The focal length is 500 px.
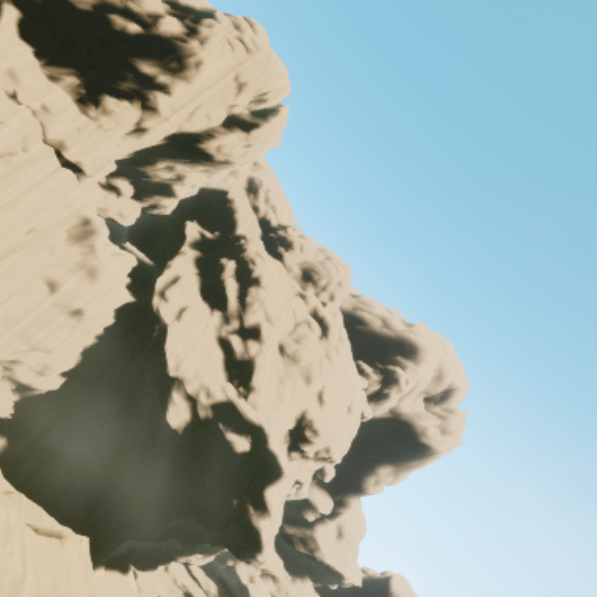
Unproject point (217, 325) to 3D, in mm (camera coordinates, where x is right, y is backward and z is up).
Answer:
(-7476, -44956, -2180)

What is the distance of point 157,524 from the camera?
39083mm

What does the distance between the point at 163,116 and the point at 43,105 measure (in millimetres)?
8395

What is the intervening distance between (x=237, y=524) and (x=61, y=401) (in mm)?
15027

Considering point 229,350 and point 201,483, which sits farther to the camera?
point 229,350

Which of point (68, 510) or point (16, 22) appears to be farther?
point (68, 510)

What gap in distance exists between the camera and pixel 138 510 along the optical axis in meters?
36.0

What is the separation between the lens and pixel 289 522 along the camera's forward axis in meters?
85.2

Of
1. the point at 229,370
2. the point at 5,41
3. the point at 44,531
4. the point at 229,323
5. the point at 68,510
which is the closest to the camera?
the point at 44,531

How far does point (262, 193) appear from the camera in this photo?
2556 inches

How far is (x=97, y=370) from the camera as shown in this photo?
1467 inches

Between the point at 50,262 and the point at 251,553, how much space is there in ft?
80.4

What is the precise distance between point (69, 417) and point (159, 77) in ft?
80.3

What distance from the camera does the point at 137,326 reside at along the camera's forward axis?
39527 millimetres

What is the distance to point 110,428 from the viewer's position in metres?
36.1

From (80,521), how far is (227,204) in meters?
35.3

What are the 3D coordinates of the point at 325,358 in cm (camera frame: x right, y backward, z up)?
(225, -5074, -544)

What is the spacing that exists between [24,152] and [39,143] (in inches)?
45.2

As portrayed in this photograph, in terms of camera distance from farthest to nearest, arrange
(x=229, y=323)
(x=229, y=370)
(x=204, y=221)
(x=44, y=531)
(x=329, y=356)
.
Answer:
(x=204, y=221) > (x=329, y=356) > (x=229, y=323) > (x=229, y=370) > (x=44, y=531)

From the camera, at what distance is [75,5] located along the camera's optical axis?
96.4 ft

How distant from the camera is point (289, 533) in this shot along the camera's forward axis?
274 ft

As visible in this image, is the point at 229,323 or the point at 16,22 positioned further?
the point at 229,323

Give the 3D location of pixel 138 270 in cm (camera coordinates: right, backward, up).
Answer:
(-1467, -4423, 266)
